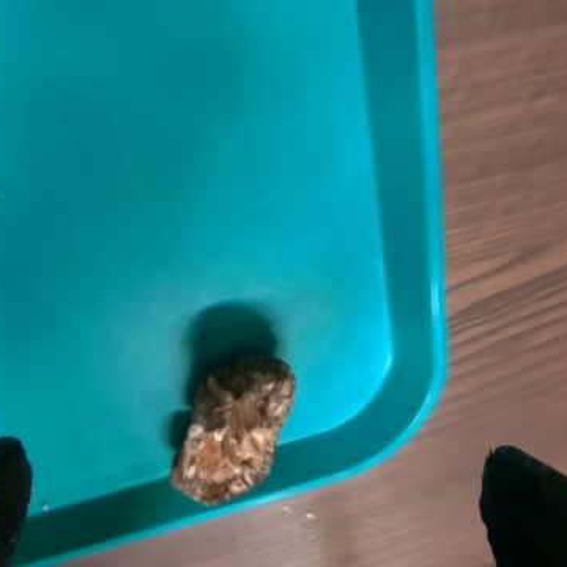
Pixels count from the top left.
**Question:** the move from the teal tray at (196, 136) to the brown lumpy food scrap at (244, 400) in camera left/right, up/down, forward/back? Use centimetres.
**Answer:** 1.4 centimetres right / 8.1 centimetres down / 1.3 centimetres forward

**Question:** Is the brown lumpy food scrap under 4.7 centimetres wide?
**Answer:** Yes

